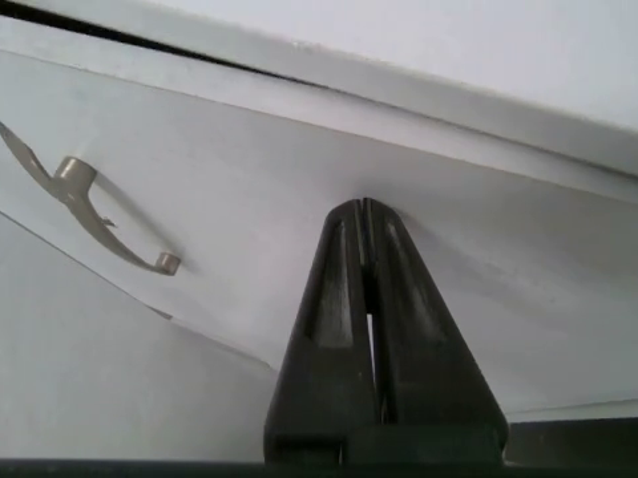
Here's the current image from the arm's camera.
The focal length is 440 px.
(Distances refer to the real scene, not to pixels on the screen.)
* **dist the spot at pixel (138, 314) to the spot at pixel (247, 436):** 0.359 m.
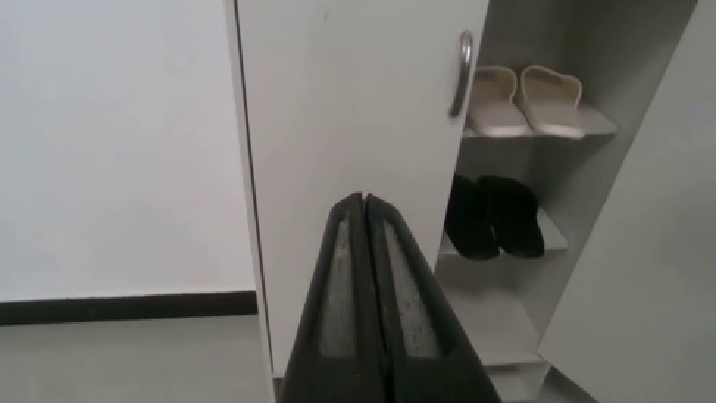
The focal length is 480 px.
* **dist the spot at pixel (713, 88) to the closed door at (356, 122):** 0.379 m.
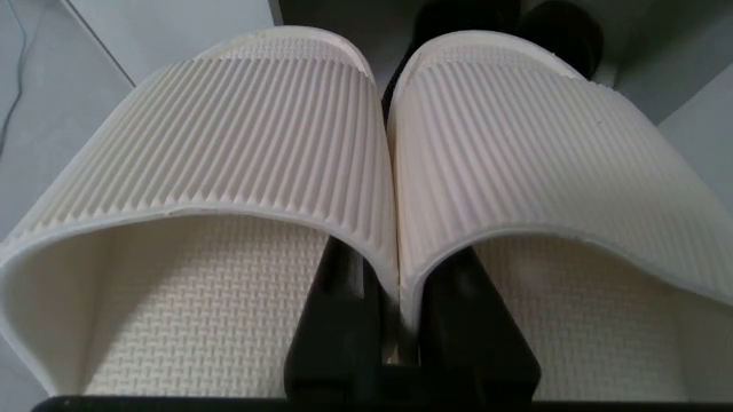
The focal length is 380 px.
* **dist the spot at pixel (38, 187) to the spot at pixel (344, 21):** 0.751 m.
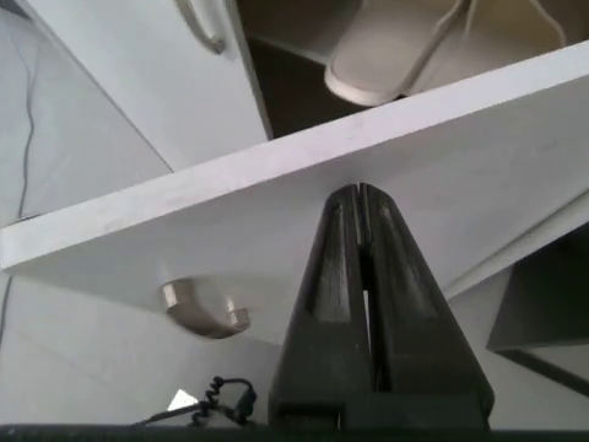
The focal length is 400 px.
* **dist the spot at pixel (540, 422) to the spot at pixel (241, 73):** 0.899 m.
